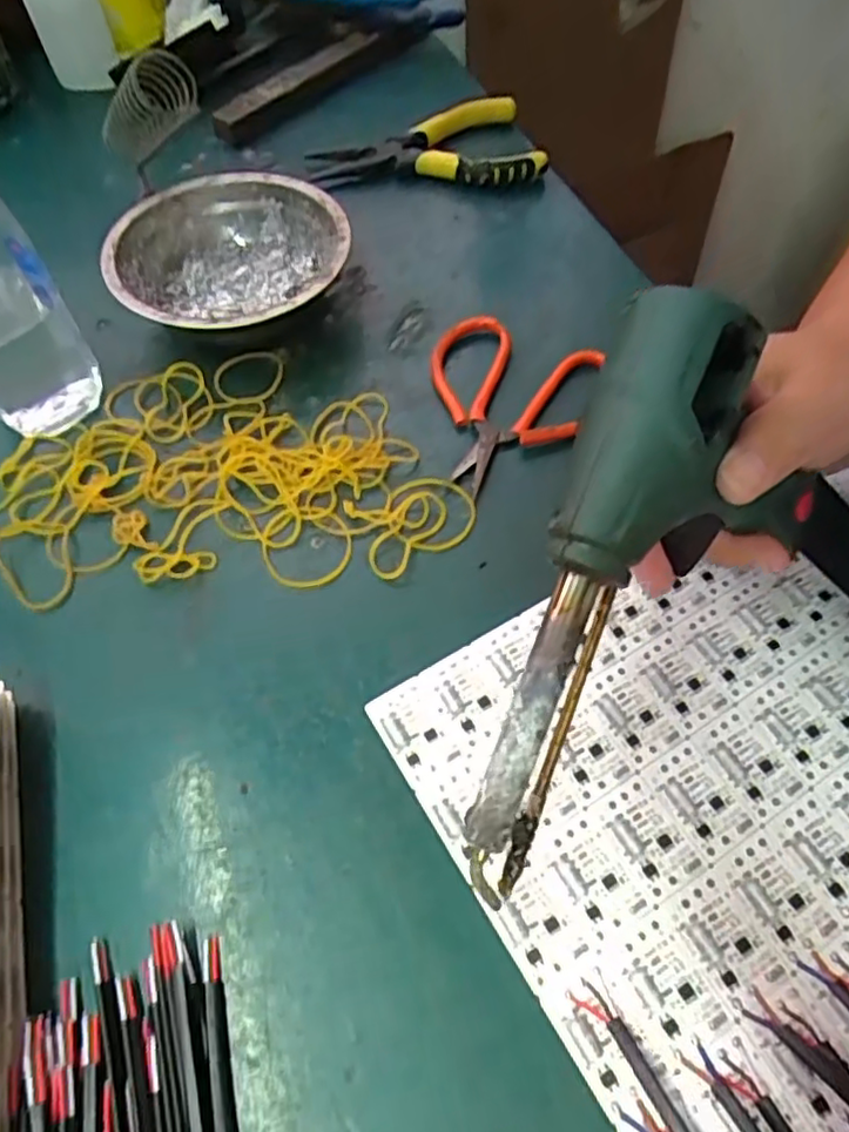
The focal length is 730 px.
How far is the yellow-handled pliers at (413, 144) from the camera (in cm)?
47.6
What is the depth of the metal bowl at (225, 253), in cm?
40.4
